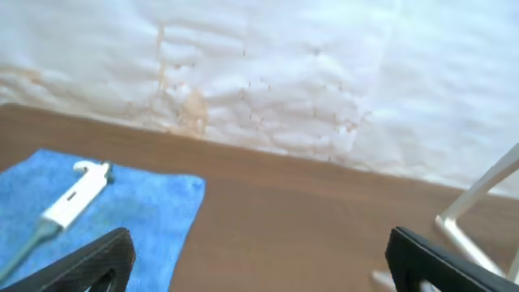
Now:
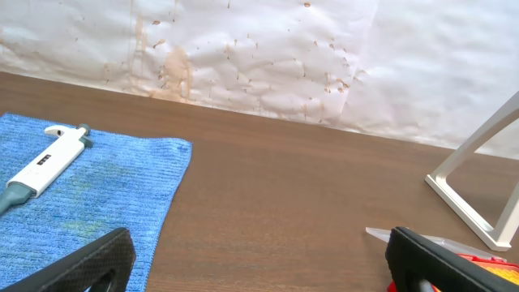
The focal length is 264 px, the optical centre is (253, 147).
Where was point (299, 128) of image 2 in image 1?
[308, 165]
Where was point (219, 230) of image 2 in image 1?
[229, 270]
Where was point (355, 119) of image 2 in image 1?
[363, 157]
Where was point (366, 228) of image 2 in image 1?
[373, 271]
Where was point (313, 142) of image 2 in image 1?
[322, 180]
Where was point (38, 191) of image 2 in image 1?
[65, 226]
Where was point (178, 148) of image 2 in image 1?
[193, 185]
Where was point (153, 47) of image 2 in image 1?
[173, 88]
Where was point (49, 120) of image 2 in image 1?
[76, 155]
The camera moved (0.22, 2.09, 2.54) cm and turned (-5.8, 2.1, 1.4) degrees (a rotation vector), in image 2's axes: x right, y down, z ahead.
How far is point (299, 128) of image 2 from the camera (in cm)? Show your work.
In image 1: (308, 165)
Lens distortion: small
Corrected for the turn = (308, 165) rotated by (5.8, -2.1, -1.4) degrees = (298, 137)
Parallax in y = 137 − 128 = 9 px, too small to triangulate
Depth ≈ 60.5 cm
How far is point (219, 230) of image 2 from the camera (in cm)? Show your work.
In image 1: (229, 270)
Lens distortion: small
Corrected for the turn = (229, 270) rotated by (5.8, -2.1, -1.4) degrees = (223, 240)
Parallax in y = 240 − 230 = 10 px
Pixels from centre = 240 − 147 = 93 px
Depth = (focal length × move down − pixels from centre × move ahead) / parallax = (264 × 2.09 − 93 × 2.54) / 10 = (551.76 − 236.22) / 10 = 315.54 / 10 = 31.6 cm
